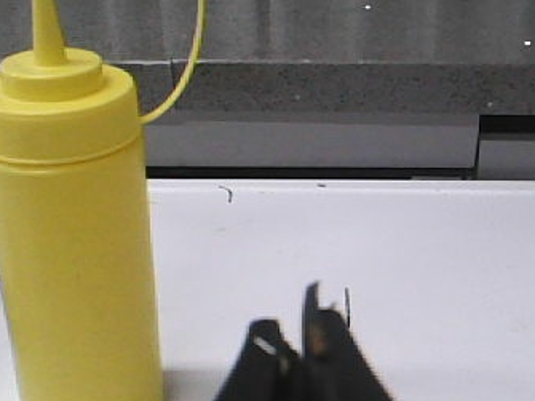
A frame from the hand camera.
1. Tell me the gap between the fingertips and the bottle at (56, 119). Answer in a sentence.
The bottle at (56, 119) is located 0.191 meters from the end effector's fingertips.
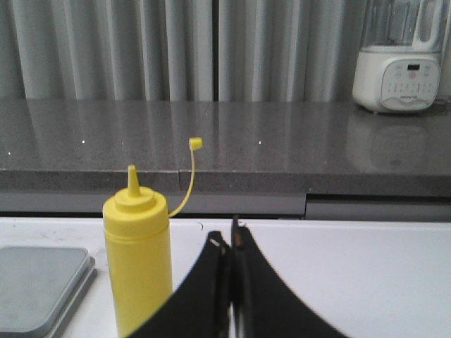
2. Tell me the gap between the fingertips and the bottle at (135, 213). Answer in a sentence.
The bottle at (135, 213) is located 0.226 meters from the end effector's fingertips.
